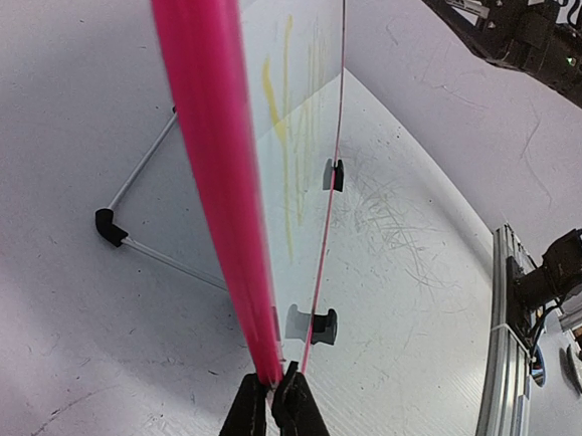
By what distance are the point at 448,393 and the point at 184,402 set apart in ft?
0.852

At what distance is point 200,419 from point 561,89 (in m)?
0.369

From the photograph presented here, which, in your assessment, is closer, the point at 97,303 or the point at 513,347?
the point at 97,303

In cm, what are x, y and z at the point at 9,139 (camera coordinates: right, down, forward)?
(-18.8, -5.2, 17.1)

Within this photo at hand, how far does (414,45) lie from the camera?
57.7cm

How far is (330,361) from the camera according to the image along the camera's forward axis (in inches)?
9.15

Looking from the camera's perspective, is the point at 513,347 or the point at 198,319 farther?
the point at 513,347

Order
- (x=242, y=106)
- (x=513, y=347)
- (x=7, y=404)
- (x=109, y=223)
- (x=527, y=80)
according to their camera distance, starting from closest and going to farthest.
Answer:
(x=242, y=106) < (x=7, y=404) < (x=109, y=223) < (x=513, y=347) < (x=527, y=80)

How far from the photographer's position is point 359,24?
0.606 meters

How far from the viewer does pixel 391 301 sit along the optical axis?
1.019 feet

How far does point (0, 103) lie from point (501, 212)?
2.642ft

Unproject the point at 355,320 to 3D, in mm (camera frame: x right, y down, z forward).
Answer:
(53, 84, 270)

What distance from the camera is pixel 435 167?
0.618m

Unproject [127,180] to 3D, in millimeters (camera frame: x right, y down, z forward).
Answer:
(-112, -26, 215)

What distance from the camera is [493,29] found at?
20.9cm

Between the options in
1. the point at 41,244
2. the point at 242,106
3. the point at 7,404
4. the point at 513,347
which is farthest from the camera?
the point at 513,347

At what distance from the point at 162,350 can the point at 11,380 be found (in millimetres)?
85

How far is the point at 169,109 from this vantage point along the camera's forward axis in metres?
0.278

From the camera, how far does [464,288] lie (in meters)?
0.420

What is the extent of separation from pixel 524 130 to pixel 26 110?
73.8cm

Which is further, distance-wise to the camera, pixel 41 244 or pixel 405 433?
pixel 405 433

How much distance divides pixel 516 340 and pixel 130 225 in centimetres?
50.8

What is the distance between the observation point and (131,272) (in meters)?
0.184
